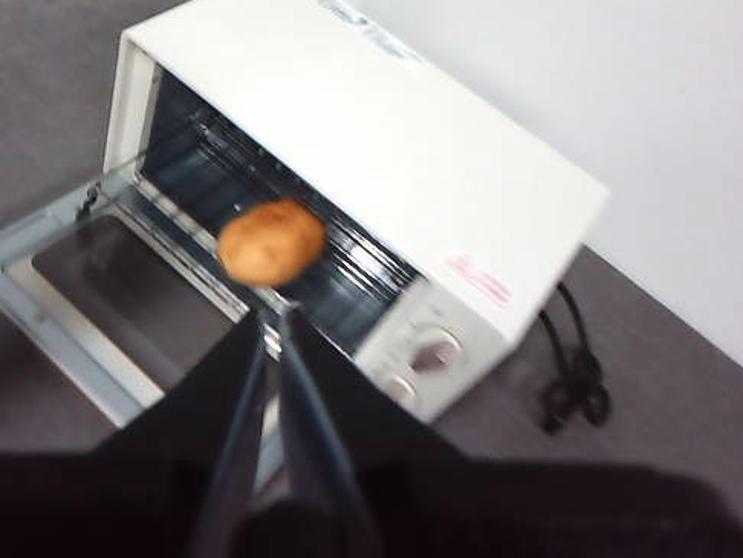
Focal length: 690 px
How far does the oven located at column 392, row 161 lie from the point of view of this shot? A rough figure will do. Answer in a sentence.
The depth is 20 in.
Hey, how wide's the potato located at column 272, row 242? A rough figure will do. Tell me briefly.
Close to 3 in.
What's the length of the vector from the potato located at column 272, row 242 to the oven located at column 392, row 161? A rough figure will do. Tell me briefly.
Roughly 4 in in a straight line.
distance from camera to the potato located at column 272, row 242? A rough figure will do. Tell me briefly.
About 20 in from the camera.
